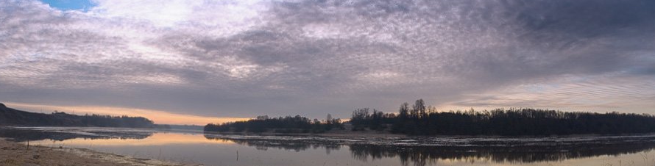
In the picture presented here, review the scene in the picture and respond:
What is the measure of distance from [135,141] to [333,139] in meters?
27.5

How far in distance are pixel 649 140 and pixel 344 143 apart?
45.6m

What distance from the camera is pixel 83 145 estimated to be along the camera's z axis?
4520 cm

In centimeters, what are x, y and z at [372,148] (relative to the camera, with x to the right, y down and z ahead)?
(421, 587, 4589)

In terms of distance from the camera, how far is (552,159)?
30335 mm

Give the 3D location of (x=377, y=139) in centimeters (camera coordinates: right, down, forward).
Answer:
(749, 814, 7245)

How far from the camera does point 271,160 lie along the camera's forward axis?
28572 millimetres

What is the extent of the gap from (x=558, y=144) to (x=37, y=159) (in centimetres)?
5004

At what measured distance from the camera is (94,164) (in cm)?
2109

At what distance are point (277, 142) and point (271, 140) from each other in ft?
28.6

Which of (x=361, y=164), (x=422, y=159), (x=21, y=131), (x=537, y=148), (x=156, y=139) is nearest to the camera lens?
(x=361, y=164)

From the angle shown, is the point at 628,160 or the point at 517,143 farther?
the point at 517,143

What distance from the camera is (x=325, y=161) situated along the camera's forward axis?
27795 millimetres

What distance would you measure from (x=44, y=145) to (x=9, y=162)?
26029 mm

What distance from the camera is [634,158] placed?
2986 cm

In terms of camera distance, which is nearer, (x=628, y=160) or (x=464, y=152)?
(x=628, y=160)

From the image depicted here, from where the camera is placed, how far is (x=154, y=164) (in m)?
23.9

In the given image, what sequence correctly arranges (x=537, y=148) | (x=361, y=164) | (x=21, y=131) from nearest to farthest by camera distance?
(x=361, y=164) → (x=537, y=148) → (x=21, y=131)

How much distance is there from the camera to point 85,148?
1552 inches

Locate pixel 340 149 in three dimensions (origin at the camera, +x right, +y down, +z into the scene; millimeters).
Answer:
(1310, 5585, 43192)

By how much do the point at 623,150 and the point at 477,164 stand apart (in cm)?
2106

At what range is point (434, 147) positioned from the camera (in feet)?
158

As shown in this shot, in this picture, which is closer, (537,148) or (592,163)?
(592,163)
